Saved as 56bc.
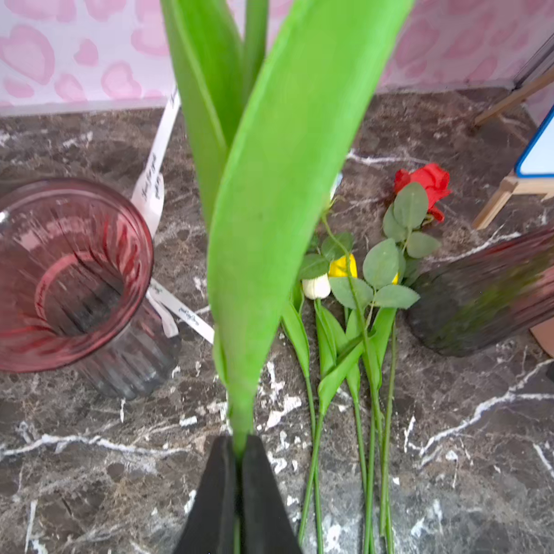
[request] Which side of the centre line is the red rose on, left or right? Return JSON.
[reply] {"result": "right"}
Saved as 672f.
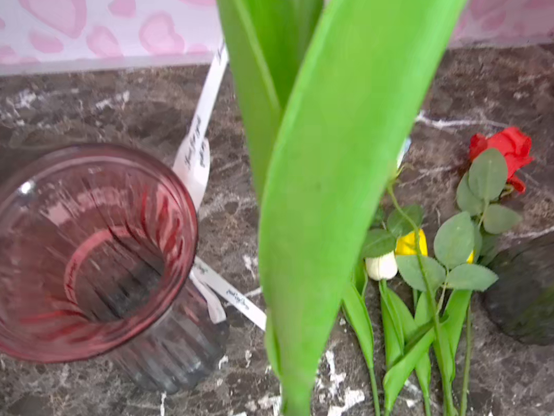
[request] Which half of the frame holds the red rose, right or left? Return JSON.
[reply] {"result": "right"}
